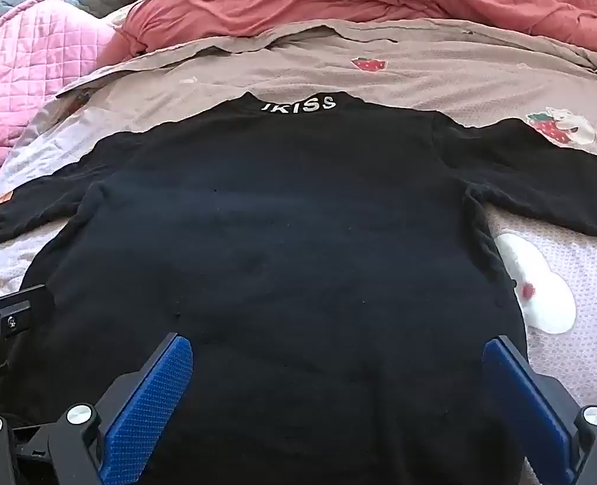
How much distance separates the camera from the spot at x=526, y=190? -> 27.2 centimetres.
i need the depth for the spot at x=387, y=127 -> 37.3 centimetres.
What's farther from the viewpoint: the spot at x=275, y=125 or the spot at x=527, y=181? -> The spot at x=275, y=125.
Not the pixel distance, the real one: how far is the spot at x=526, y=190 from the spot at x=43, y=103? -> 86.4 centimetres.
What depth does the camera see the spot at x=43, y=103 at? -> 59.1 centimetres.
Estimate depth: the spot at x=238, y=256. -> 27.4 centimetres.
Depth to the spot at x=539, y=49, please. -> 47.2 centimetres.
